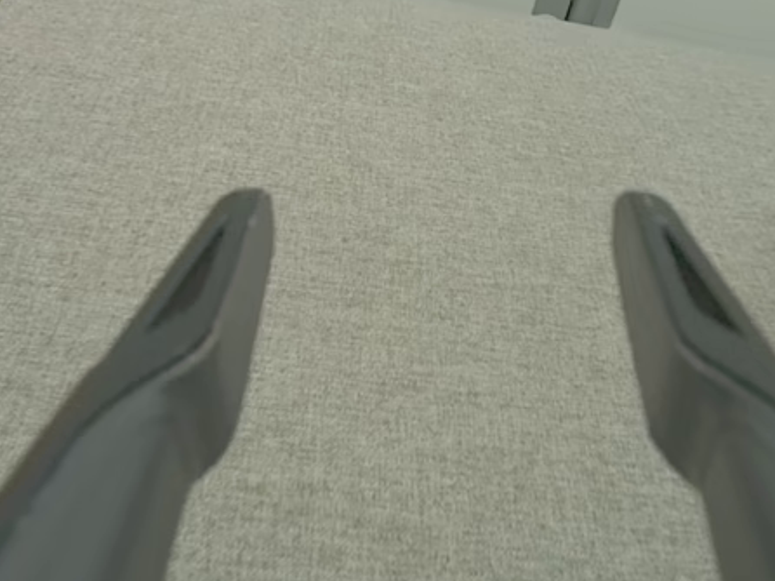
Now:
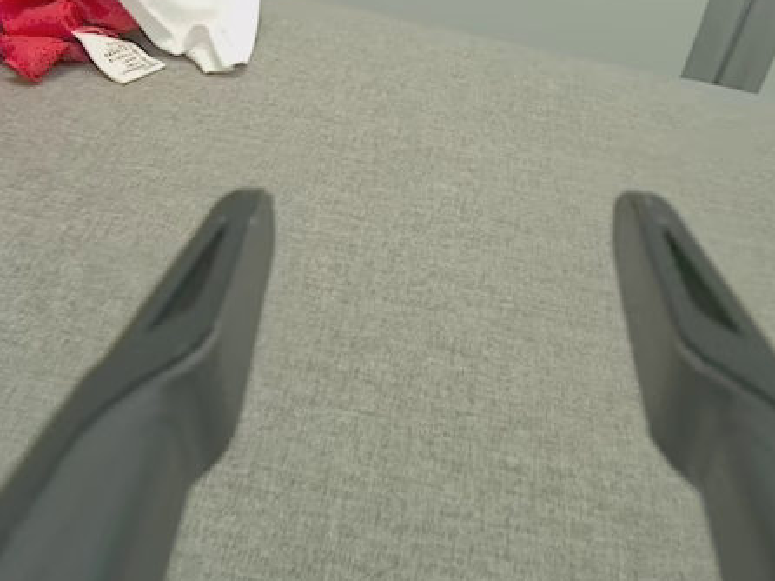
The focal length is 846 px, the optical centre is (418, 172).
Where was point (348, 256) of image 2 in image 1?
[78, 241]
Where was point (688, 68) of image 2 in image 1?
[540, 0]
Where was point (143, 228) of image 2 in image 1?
out of view
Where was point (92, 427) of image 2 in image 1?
on the gripper
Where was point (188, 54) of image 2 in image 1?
out of view
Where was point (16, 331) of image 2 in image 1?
out of view
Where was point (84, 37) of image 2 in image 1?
out of view
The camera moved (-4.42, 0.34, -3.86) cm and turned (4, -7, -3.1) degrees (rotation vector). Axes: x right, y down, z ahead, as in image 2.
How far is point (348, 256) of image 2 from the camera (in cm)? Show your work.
Same point in image 1: (78, 241)
Lens distortion: small
Without the rotation = (78, 241) rotated by (-4, 7, 3.1) degrees = (186, 282)
Disparity in x = 186 - 348 = -162 px
Pixels from centre = 186 - 418 = -232 px
Depth = (focal length * move right - pixels from centre * move ahead) / disparity = (846 * (-4.42) - (-232) * (-3.86)) / (-162) = (-3739.32 - 895.52) / (-162) = -4634.84 / (-162) = 28.6 cm
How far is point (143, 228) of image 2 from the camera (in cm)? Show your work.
Same point in image 1: out of view, so can't triangulate
Depth ~ 28.1 cm
